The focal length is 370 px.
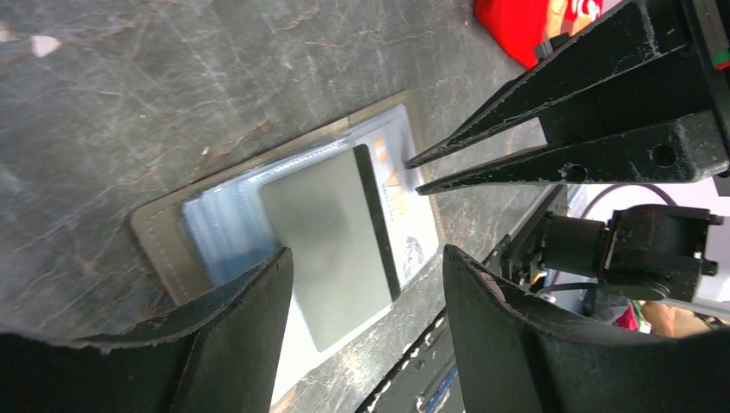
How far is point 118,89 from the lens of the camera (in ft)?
0.359

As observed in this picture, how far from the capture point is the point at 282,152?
155 millimetres

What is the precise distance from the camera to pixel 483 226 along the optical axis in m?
0.322

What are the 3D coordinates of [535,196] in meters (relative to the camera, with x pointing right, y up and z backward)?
(0.185, 0.012, -0.419)

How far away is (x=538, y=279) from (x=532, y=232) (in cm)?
6.9

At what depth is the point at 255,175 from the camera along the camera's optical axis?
5.63 inches

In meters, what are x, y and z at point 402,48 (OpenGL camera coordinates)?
(0.018, 0.088, -0.206)

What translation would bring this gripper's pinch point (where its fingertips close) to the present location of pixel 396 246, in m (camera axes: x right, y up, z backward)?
(0.016, -0.003, -0.056)

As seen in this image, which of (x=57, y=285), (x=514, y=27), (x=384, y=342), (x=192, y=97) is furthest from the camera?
(x=514, y=27)

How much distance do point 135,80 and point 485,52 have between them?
247 mm

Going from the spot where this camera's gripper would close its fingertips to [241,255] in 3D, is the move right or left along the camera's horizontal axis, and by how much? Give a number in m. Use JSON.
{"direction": "left", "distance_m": 0.046}

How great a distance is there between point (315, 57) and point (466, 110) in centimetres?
14.4

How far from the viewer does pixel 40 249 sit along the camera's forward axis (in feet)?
0.330

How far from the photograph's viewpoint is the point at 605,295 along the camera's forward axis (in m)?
0.690

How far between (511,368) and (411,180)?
146mm

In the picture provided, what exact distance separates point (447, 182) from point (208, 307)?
0.137 meters

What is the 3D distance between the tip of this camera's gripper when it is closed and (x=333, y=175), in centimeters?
3.9

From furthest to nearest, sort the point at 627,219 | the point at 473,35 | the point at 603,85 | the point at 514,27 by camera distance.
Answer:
the point at 627,219, the point at 514,27, the point at 473,35, the point at 603,85

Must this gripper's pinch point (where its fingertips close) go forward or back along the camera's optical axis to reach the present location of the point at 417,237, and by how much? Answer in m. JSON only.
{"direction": "forward", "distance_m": 0.071}

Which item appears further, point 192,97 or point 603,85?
point 603,85

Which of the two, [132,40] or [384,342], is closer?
[132,40]

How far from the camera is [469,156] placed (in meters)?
0.284

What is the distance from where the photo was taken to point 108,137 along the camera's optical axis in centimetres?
10.9

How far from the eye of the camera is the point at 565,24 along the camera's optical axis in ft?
1.325

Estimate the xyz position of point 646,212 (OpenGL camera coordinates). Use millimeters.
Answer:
(259, -5, -347)

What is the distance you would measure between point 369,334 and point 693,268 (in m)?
0.282

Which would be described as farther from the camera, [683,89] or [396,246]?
[396,246]
